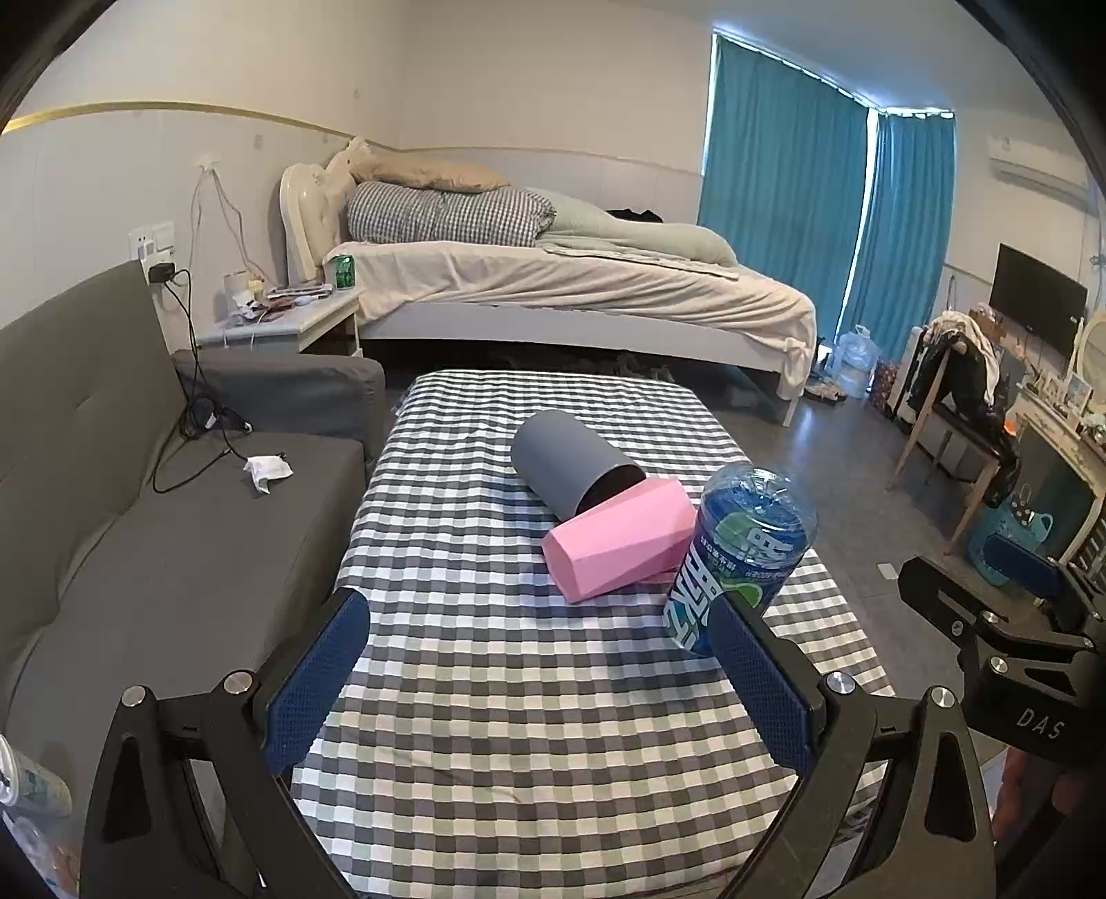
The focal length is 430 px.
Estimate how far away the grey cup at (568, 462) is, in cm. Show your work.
Real span ≈ 6.8 cm
Opposite edges: (535, 493), (600, 435)
Apparent span = √((600 − 535)² + (493 − 435)²) = 87 px
Depth = focal length × real span ÷ apparent span = 430 × 6.8 ÷ 87 = 33.6 cm
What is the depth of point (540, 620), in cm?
26.4
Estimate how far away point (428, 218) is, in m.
1.406
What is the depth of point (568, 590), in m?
0.265
